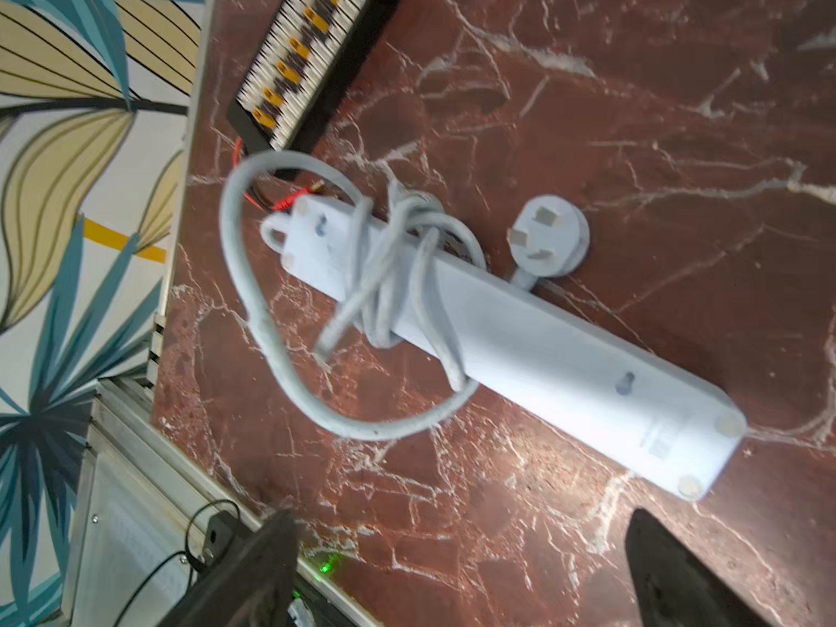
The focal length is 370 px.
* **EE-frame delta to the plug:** right: 4.2 centimeters, then up: 4.3 centimeters, then forward: 11.1 centimeters
